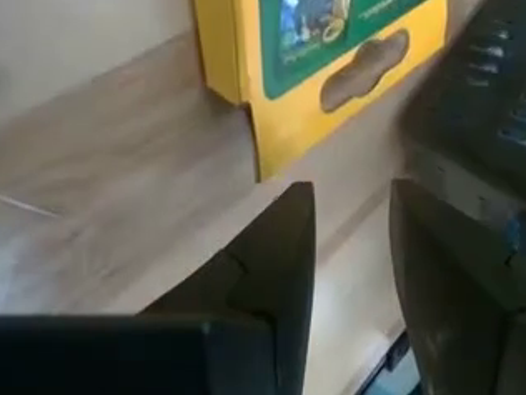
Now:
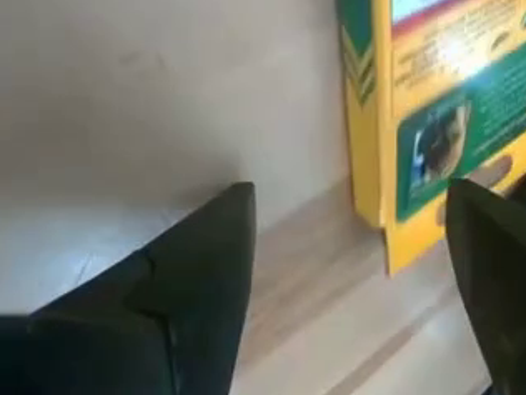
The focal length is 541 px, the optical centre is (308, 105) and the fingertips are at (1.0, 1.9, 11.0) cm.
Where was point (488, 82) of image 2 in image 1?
out of view
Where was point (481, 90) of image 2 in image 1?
out of view
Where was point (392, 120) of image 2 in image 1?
out of view
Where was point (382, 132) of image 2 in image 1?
out of view
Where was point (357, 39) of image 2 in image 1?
out of view
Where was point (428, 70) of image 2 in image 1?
out of view
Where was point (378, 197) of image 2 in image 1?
[237, 53]
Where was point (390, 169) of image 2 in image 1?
out of view
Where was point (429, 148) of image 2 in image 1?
out of view
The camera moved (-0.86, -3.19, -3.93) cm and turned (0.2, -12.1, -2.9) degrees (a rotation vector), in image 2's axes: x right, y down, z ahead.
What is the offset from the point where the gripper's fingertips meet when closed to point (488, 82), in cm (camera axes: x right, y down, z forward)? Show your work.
Same point in image 1: out of view, so can't triangulate
Depth ~ 13.9 cm
Right of the camera = (x - centre x) * depth / focal length = (488 - 308) * 13.9 / 541 = 4.6 cm
Down from the camera = (y - centre y) * depth / focal length = (82 - 105) * 13.9 / 541 = -0.6 cm
Offset = (right, down, depth) - fingertips = (4.6, -0.6, 13.9) - (1.0, 1.9, 11.0) = (3.6, -2.5, 2.9) cm
If I closed now, would that point be between the fingertips? no
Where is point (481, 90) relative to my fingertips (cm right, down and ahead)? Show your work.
Same point in image 1: out of view, so can't triangulate
Depth ~ 13.8 cm
Right of the camera = (x - centre x) * depth / focal length = (481 - 308) * 13.8 / 541 = 4.4 cm
Down from the camera = (y - centre y) * depth / focal length = (90 - 105) * 13.8 / 541 = -0.4 cm
Offset = (right, down, depth) - fingertips = (4.4, -0.4, 13.8) - (1.0, 1.9, 11.0) = (3.4, -2.3, 2.8) cm
If I closed now, would that point be between the fingertips? no
